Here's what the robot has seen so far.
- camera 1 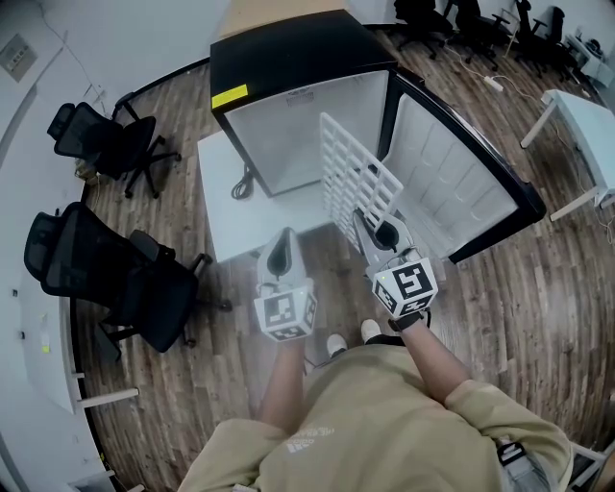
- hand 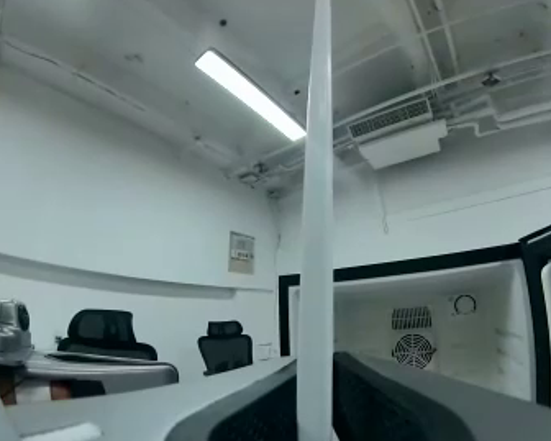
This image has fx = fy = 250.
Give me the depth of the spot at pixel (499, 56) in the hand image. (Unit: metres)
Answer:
Maybe 1.82 m.
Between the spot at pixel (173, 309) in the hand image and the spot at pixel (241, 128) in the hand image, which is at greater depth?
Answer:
That would be the spot at pixel (241, 128) in the hand image.
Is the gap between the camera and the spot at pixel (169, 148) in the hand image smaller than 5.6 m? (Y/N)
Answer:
Y
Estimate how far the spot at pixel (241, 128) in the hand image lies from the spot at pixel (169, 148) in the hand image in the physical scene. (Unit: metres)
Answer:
That's roughly 0.95 m.
